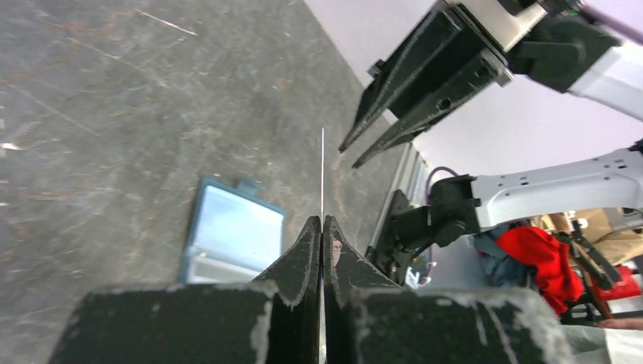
Give an estimate of the distance between the point at <494, 95> and the point at <478, 137>. [centimeters] 10.1
Camera distance of the point at <494, 95>, in centimeters? 68.2
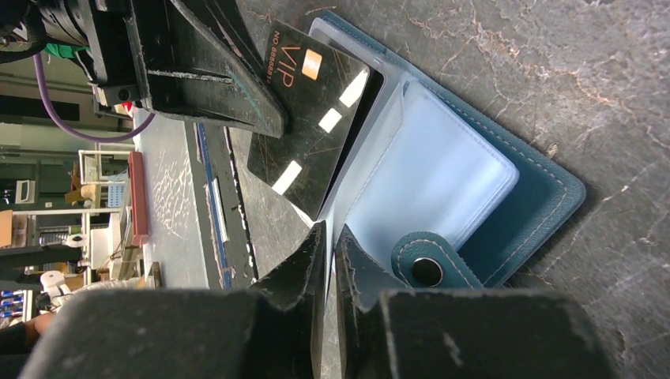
Give an estimate of the distance between the point at <129, 185> and the point at <562, 279>. [centimeters] 84.5
Camera distance of the point at <296, 189>, in centimeters? 18.7
